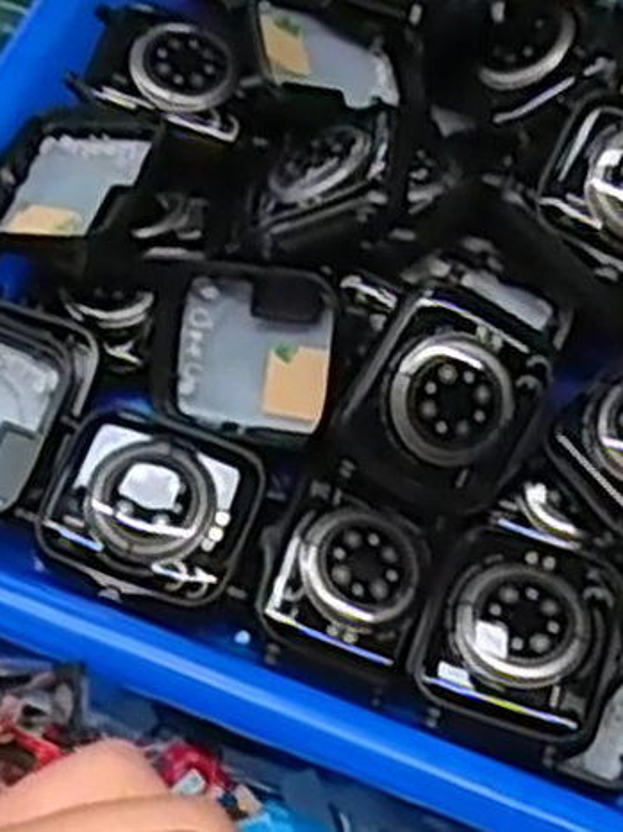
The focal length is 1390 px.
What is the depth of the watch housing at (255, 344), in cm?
29.0
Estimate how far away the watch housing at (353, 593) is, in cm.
27.1
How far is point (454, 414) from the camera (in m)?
0.272
